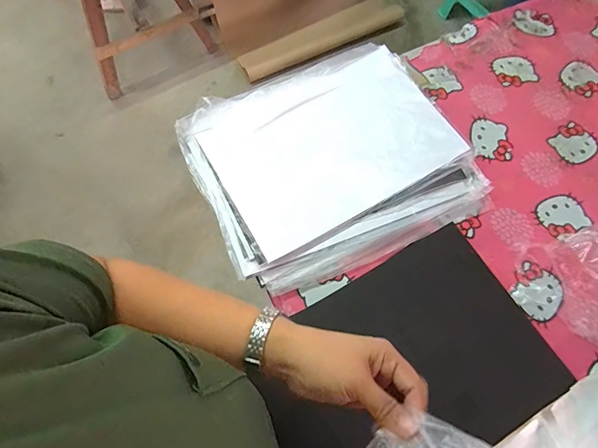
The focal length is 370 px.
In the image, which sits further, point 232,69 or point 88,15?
point 232,69

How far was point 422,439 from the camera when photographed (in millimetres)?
277

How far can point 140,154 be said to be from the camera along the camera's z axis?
1.490 metres

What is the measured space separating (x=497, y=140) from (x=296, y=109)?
0.356m

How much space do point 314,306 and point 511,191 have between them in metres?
0.389

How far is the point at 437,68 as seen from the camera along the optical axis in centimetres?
71.0

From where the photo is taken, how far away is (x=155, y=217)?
4.616ft

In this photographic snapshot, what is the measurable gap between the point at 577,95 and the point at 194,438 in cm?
82.1

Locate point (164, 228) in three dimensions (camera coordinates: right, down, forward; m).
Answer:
(-0.505, 0.017, 1.398)

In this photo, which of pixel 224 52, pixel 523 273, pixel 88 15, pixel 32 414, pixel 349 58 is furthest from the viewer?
pixel 224 52

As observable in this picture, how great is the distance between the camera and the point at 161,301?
349mm

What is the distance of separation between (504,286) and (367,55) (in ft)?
1.496

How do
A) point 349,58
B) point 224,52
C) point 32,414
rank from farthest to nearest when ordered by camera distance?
1. point 224,52
2. point 349,58
3. point 32,414

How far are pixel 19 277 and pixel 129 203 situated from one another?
4.257ft

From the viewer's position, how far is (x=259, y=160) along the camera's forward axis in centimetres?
61.2

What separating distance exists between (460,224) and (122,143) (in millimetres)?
1383

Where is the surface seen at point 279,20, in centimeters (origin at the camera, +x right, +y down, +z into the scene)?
(-9.2, -98.5, 179.9)

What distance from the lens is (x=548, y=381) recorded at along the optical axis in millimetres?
476

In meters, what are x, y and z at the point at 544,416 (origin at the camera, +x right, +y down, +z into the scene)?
(0.320, 0.250, 0.484)

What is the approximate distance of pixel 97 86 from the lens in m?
1.589

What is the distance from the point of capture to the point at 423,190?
59.1 cm

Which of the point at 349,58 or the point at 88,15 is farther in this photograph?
the point at 88,15

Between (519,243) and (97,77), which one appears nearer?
(519,243)
